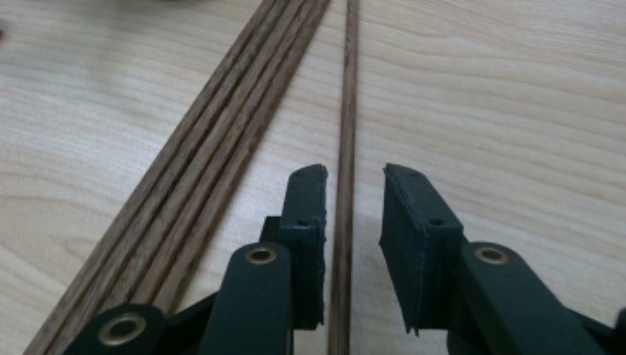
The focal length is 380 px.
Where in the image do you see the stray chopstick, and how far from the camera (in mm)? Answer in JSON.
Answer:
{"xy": [343, 179], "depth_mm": 131}

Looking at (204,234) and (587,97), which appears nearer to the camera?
(204,234)

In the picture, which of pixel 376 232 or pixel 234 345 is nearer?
pixel 234 345

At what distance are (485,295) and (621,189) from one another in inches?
4.28

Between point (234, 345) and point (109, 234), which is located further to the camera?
point (109, 234)

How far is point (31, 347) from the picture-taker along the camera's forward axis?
0.11 metres

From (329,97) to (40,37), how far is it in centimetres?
12.8

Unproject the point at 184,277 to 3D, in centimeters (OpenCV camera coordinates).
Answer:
(-4.0, 3.1, 11.7)

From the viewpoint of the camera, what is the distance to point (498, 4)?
6.49 inches

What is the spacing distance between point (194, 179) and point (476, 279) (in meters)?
0.10

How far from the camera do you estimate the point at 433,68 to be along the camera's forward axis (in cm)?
15.1

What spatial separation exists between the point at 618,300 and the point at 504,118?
70 mm

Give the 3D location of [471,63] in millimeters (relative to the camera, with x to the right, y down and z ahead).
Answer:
(65, -47, 152)

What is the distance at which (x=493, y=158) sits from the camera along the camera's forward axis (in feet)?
0.44

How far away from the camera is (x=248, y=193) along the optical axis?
0.13 m

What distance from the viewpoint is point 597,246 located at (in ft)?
0.40

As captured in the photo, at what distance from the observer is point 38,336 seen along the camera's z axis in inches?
4.41

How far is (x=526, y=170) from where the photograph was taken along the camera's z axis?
13.3 cm
